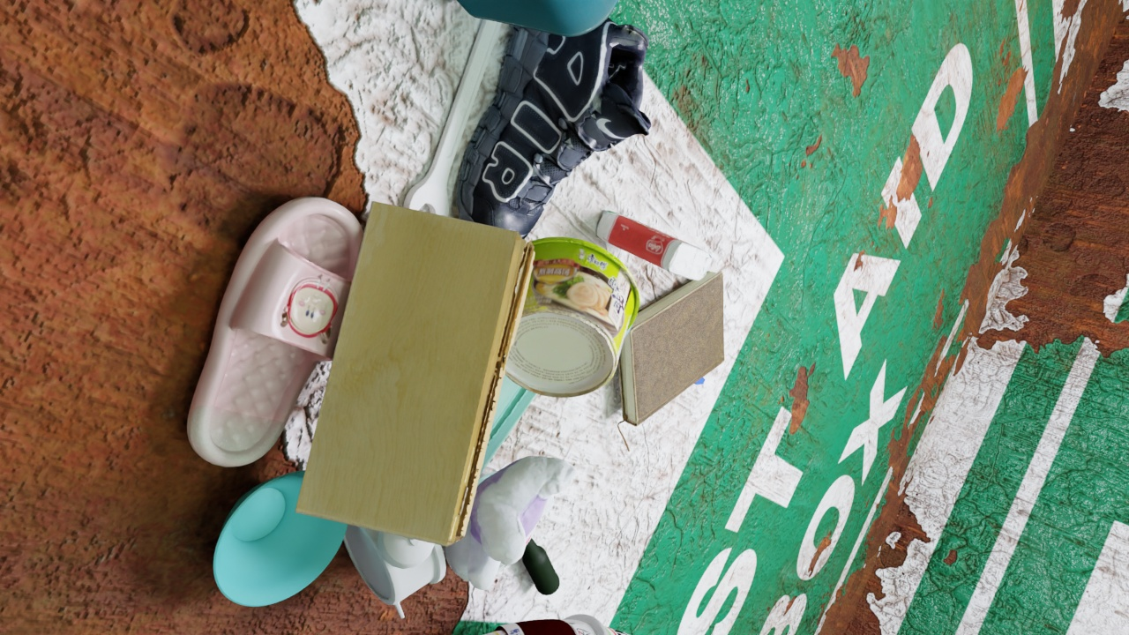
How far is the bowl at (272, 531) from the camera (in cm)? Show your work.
Edges: (236, 603), (338, 522)
Physical size parallel to the image plane: about 11.0 cm
Apparent size = sqrt((338 - 236)^2 + (603 - 522)^2) = 130 px
Focal length: about 810 px
Distance = focal length * physical size / apparent size = 810 * 11.0 / 130 = 68.5 cm
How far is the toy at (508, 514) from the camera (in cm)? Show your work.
Edges: (553, 457), (472, 586)
Physical size parallel to the image plane: about 15.7 cm
Apparent size = sqrt((553 - 472)^2 + (586 - 457)^2) = 152 px
Distance = focal length * physical size / apparent size = 810 * 15.7 / 152 = 83.7 cm
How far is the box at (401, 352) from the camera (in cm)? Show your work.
Edges: (453, 217), (374, 530)
Physical size parallel to the image plane: about 25.9 cm
Apparent size = sqrt((453 - 374)^2 + (530 - 217)^2) = 323 px
Distance = focal length * physical size / apparent size = 810 * 25.9 / 323 = 65.0 cm
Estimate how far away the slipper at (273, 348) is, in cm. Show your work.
Edges: (316, 197), (234, 467)
Physical size parallel to the image plane: about 21.9 cm
Apparent size = sqrt((316 - 234)^2 + (467 - 197)^2) = 282 px
Distance = focal length * physical size / apparent size = 810 * 21.9 / 282 = 62.9 cm
